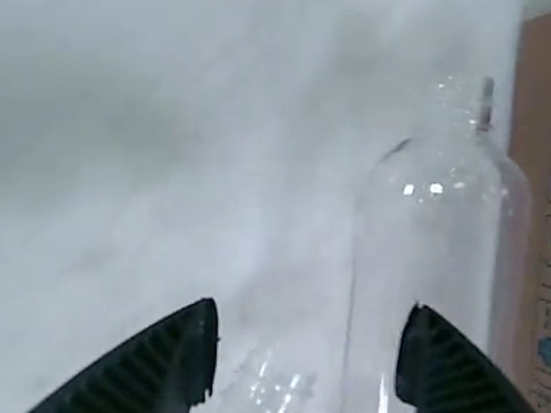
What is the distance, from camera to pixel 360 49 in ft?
0.591

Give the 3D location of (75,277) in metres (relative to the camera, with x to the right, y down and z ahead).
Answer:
(-0.050, 0.018, 0.159)

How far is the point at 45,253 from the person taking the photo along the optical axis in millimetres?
156

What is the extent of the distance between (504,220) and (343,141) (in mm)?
57

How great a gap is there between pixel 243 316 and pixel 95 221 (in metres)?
0.048

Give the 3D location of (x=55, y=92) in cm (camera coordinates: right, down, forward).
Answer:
(-5.2, -2.7, 15.2)

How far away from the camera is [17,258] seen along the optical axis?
154 millimetres

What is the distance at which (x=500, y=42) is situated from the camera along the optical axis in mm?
196

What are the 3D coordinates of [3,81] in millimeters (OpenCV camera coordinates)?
(-63, -29, 148)

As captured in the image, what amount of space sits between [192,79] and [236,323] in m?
0.067

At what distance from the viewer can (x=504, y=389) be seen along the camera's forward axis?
4.05 inches

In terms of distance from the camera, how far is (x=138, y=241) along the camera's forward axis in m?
0.163

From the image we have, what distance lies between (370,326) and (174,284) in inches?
2.41

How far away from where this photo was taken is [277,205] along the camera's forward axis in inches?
6.90

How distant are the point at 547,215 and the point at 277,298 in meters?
0.078

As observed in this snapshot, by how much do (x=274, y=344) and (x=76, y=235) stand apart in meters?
0.063

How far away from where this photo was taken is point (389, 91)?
185mm

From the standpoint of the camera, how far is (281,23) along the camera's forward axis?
0.558 feet
